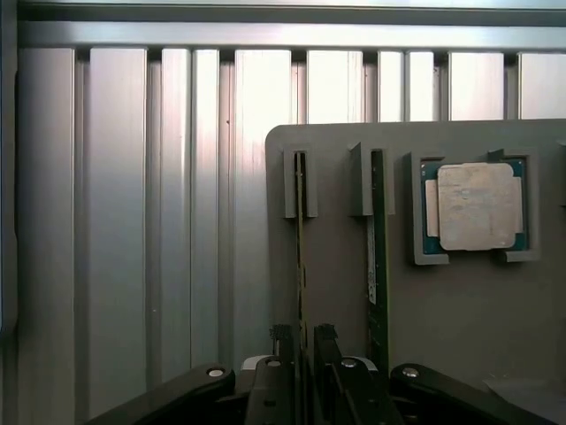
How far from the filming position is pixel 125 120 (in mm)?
191

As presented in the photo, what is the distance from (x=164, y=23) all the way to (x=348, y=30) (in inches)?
4.06

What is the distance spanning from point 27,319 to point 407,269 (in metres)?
0.208

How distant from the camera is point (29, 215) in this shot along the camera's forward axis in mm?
189

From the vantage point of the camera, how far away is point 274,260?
0.187m

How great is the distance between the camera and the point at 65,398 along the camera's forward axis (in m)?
0.189

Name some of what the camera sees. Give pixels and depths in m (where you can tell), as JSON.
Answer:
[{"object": "CPU", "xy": [478, 206], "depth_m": 0.172}, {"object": "ram", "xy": [301, 257]}]

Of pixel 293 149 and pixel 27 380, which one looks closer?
pixel 293 149

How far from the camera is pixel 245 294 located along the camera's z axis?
190 mm

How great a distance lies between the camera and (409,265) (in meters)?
0.185

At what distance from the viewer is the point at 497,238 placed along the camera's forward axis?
0.173m

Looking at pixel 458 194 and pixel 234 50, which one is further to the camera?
pixel 234 50

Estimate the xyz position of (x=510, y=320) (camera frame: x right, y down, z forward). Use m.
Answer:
(0.124, 0.056, 0.186)

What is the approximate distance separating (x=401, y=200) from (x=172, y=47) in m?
0.151

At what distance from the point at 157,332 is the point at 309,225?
0.102 m

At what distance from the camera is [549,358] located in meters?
0.187

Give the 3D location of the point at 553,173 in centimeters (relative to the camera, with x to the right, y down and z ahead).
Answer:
(14.7, -2.4, 18.7)

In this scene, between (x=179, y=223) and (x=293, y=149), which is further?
(x=179, y=223)
